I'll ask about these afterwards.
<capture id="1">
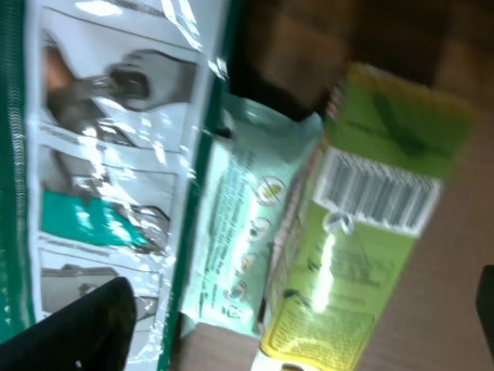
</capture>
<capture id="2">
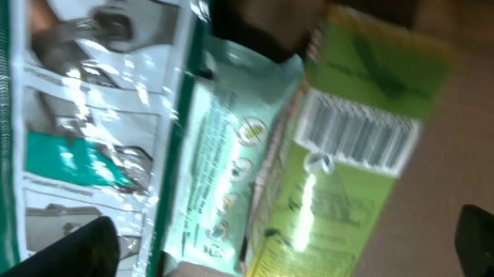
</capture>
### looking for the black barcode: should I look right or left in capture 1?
right

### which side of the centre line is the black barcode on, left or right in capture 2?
right

